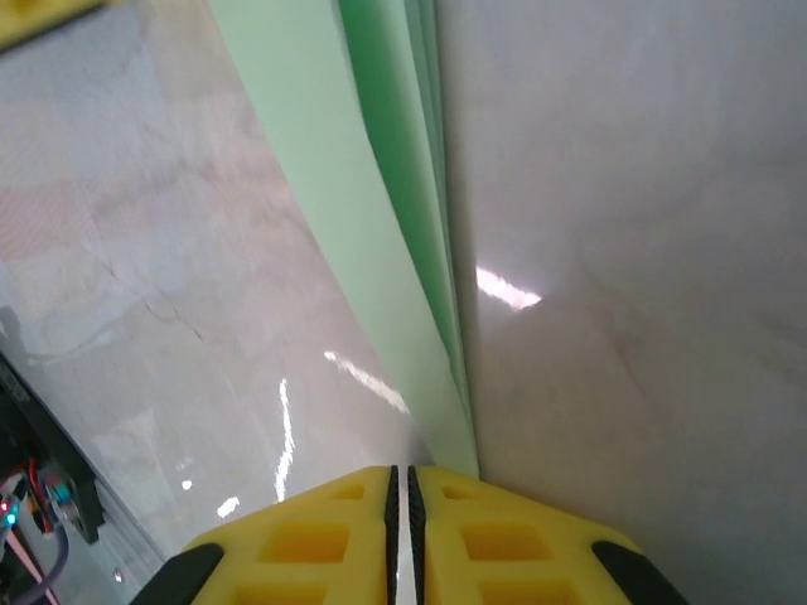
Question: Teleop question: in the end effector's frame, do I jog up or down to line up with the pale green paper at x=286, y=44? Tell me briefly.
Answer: It's up in the gripper's frame.

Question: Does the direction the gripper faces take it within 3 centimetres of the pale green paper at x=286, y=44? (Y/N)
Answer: N

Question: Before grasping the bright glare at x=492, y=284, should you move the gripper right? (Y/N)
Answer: Y

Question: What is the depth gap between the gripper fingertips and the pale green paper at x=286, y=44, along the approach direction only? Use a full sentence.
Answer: Measured along the approach axis, the fingertips are short of the pale green paper at x=286, y=44 by 2.0 centimetres.

